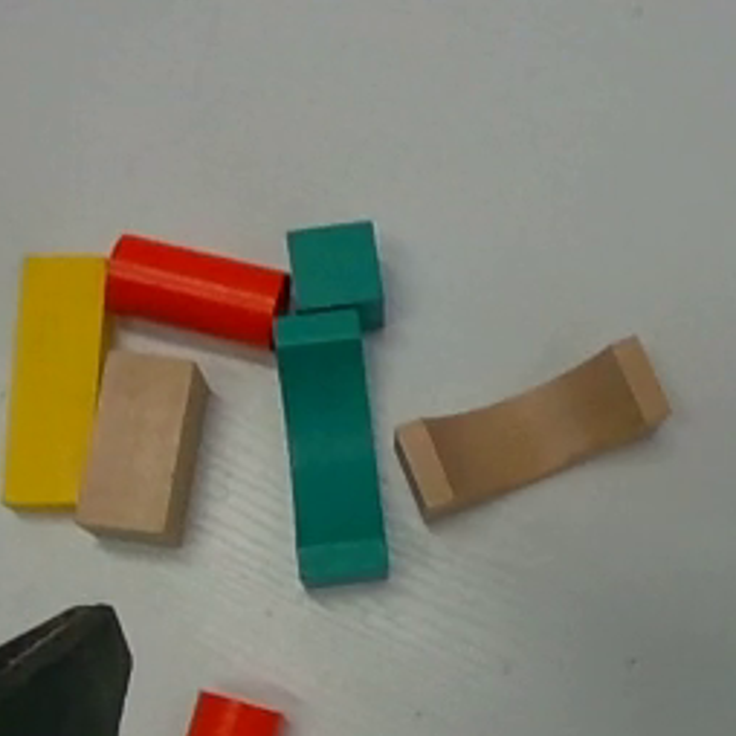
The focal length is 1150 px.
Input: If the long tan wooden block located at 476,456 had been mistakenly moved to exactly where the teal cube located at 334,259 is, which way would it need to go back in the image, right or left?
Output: right
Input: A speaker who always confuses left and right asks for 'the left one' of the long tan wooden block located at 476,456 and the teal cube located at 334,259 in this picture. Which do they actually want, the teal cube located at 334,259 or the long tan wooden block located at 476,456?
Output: the long tan wooden block
